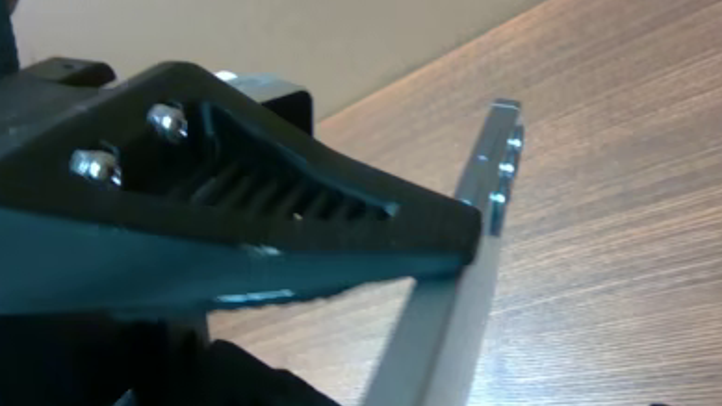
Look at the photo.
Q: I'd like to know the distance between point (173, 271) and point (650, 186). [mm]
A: 304 mm.
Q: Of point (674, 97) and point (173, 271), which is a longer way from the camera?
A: Point (674, 97).
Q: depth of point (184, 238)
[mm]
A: 85 mm.
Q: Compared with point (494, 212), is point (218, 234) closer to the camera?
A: Yes.
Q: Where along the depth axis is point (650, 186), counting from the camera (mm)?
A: 325 mm.
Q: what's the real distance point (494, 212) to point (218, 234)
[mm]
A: 58 mm.
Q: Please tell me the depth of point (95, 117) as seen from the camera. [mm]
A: 102 mm.
